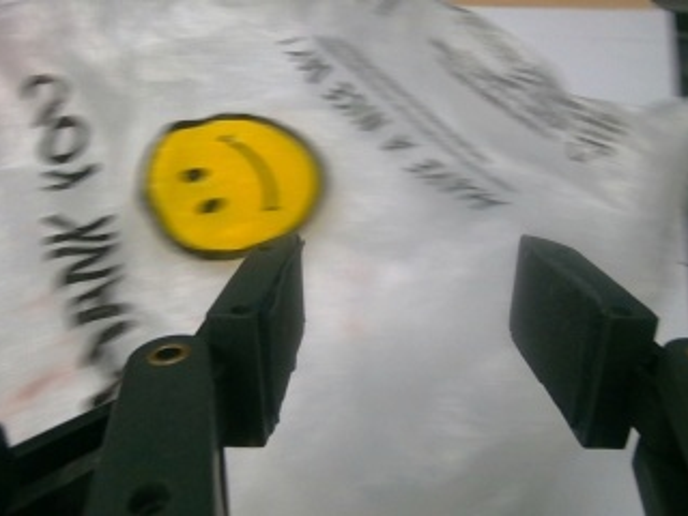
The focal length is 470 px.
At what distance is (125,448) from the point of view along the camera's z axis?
2.18 inches

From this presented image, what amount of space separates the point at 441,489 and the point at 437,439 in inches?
0.55

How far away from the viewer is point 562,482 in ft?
0.439

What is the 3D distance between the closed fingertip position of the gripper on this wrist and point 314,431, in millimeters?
63

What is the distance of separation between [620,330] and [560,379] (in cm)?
1.7

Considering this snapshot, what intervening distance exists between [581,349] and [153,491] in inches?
2.56

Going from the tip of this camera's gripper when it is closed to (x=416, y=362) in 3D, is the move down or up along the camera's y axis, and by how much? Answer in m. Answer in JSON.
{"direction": "down", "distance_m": 0.029}

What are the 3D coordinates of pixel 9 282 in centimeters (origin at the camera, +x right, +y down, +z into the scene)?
(-14.9, 1.1, 21.6)

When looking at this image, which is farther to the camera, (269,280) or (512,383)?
(512,383)

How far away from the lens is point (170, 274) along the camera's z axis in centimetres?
20.4

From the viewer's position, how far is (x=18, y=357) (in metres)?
0.186

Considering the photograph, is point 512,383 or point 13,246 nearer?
point 512,383

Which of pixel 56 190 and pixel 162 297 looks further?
pixel 56 190

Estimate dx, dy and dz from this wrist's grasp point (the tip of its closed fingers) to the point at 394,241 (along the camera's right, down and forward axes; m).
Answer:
(0.006, -0.013, 0.083)

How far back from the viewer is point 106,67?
30.8 centimetres

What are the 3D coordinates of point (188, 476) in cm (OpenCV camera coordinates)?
(-1.7, 2.4, 5.1)

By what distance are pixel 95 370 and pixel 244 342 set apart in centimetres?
12.9

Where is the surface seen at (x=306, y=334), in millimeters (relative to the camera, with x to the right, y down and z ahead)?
(-13, 28, 172)

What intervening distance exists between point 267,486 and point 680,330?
15.6 cm

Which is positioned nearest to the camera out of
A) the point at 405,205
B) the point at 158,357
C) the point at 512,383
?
the point at 158,357

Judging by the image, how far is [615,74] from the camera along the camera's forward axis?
0.282 m

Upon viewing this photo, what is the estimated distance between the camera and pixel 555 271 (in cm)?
8.3

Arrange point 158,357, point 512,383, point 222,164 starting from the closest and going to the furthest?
point 158,357, point 512,383, point 222,164

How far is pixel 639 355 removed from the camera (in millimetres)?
69

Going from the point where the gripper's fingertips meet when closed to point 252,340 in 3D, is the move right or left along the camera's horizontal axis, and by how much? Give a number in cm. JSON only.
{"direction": "left", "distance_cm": 3.0}

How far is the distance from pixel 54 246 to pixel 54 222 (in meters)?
0.017

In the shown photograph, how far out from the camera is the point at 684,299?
6.86 inches
